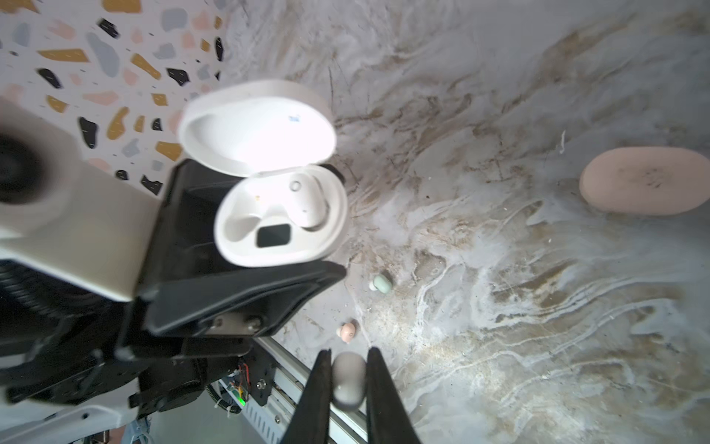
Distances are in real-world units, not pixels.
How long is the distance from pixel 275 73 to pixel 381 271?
370 mm

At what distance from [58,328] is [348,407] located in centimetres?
16.0

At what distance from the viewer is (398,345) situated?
274mm

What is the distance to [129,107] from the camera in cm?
50.0

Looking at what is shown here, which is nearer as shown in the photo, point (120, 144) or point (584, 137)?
point (584, 137)

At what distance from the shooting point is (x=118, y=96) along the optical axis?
48.4 cm

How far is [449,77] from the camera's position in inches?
10.33

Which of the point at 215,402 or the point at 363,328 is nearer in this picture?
the point at 363,328

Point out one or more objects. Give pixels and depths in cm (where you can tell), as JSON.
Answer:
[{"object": "white charging case", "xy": [283, 234], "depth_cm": 9.9}, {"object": "pink earbud", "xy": [347, 331], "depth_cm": 29.9}, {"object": "mint earbud", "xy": [380, 283], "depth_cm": 27.7}, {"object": "marbled worktop", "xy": [537, 308], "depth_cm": 20.7}, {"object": "closed pink case", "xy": [645, 180]}, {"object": "white earbud", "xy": [348, 380], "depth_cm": 8.3}]

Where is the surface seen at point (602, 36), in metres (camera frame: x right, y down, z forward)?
(0.200, -0.136, 0.196)

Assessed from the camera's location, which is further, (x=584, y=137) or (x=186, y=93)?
(x=186, y=93)

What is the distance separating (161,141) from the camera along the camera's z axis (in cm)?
55.1

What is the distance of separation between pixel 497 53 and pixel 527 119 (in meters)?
0.07

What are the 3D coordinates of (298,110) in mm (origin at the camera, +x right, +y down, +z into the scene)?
(-18, -35, 85)

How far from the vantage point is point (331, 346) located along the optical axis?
0.33m

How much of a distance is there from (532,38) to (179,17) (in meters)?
0.66

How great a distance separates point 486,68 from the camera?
0.24 metres

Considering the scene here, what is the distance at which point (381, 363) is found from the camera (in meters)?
0.08
